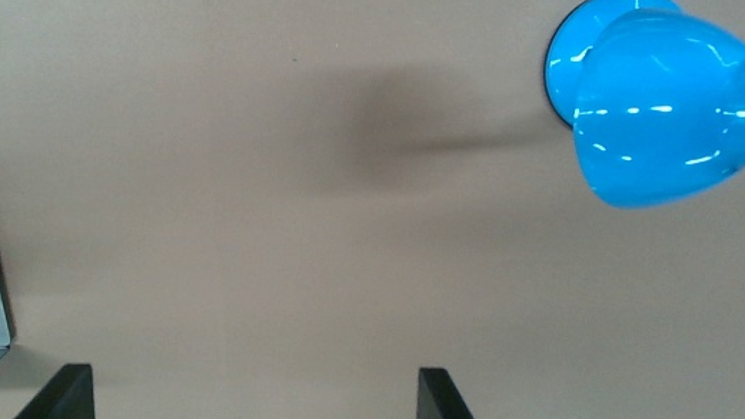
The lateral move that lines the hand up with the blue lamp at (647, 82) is 0.204 m right.
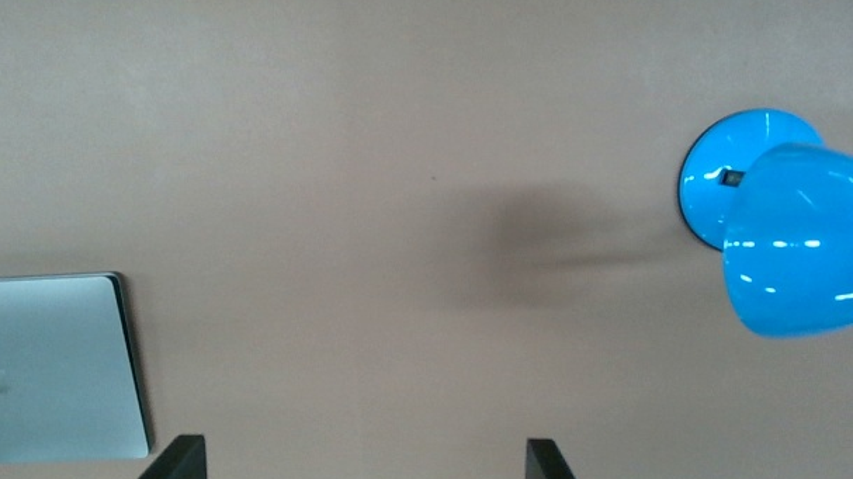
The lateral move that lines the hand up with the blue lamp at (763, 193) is 0.216 m right.
